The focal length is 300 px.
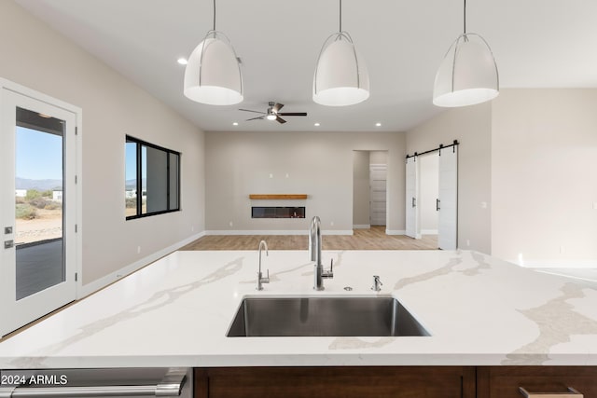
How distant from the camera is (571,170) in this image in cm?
464

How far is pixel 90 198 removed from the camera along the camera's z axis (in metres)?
3.56

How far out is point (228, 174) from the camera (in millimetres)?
8258

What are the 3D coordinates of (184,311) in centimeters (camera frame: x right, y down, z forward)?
(-39, 38, 100)

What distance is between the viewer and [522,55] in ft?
11.7

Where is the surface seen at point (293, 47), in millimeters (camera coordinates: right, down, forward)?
(-60, -1766, 3428)

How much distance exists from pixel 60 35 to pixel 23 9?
434 millimetres

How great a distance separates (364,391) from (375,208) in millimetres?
9625

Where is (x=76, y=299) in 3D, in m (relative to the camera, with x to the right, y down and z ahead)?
(-2.50, 1.13, 3.31)

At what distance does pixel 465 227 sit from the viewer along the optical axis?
539 centimetres

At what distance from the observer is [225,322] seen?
0.93m

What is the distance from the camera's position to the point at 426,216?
28.0ft

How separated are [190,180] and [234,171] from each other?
4.63 ft

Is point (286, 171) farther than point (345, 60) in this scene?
Yes

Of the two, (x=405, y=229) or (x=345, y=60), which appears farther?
(x=405, y=229)

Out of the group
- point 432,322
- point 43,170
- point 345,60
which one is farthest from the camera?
point 43,170

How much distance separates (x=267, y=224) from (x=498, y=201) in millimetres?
5481

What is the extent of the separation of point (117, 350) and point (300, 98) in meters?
5.07

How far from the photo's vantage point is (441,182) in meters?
6.21

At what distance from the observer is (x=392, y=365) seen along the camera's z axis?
0.77 meters

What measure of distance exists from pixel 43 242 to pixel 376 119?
632cm

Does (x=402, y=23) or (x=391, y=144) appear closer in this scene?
(x=402, y=23)

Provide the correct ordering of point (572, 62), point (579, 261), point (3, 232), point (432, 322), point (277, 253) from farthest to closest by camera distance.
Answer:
1. point (579, 261)
2. point (572, 62)
3. point (3, 232)
4. point (277, 253)
5. point (432, 322)
